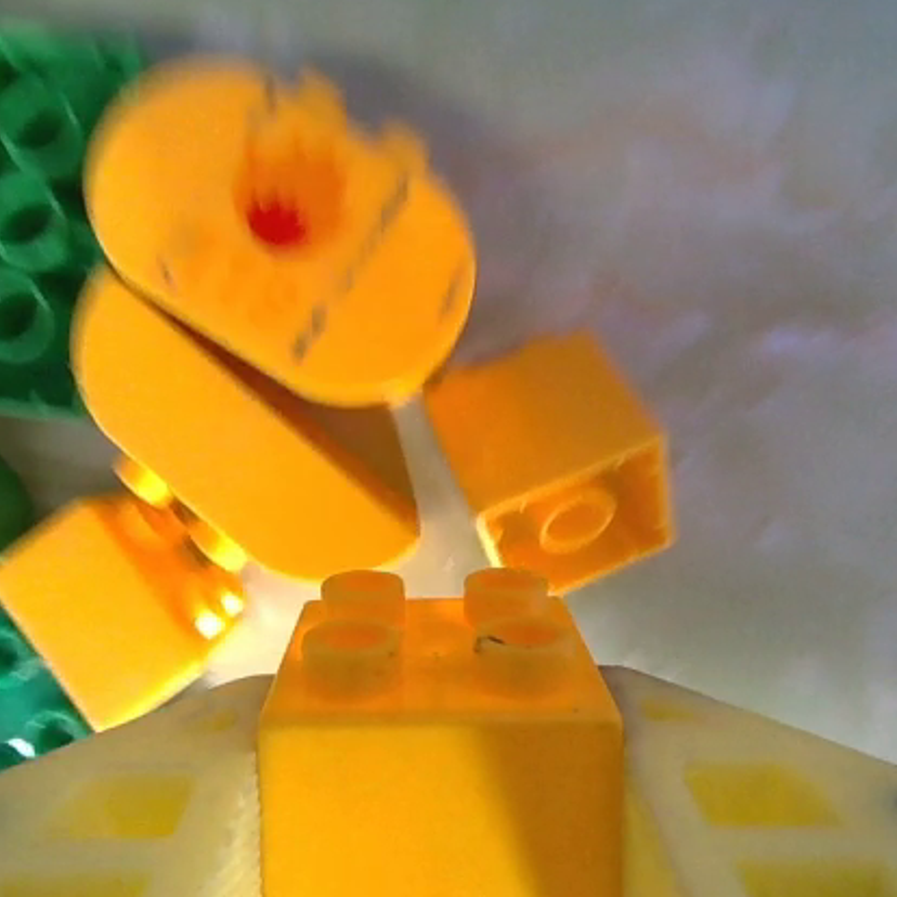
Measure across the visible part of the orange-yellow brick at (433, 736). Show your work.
Physical size ~ 3.1 cm
Edge pixels: (258, 736), (622, 736)
Apparent size = 622 - 258 = 364 px
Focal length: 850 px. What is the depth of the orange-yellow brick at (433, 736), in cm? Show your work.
Depth = focal length * physical size / apparent size = 850 * 3.1 / 364 = 7.2 cm
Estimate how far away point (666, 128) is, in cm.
16.2
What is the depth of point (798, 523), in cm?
15.8
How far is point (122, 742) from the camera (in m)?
0.075
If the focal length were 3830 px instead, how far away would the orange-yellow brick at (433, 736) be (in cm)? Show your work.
Depth = focal length * physical size / apparent size = 3830 * 3.1 / 364 = 32.6 cm
